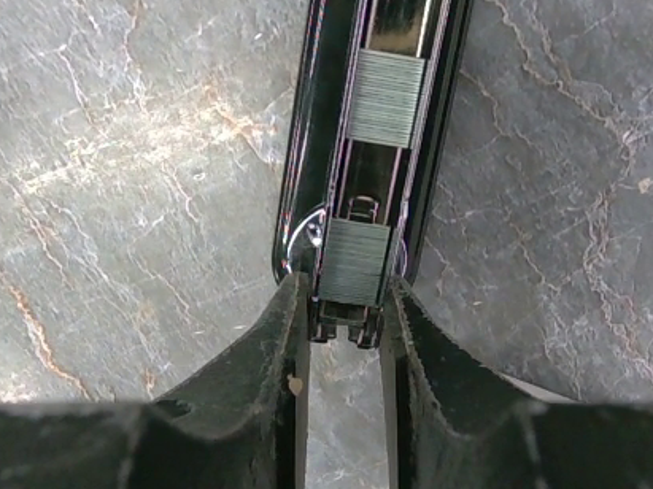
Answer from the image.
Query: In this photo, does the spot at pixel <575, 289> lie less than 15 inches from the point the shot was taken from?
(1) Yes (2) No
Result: 1
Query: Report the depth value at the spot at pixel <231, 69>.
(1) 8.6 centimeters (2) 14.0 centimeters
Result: 2
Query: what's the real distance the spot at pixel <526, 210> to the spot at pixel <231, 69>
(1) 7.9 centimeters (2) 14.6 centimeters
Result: 1
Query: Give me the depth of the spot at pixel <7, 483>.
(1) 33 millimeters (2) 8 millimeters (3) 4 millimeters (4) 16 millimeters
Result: 1
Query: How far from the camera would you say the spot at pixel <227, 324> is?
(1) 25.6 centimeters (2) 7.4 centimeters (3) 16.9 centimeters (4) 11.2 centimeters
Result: 3
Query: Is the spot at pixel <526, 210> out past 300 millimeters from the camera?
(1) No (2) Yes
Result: 1
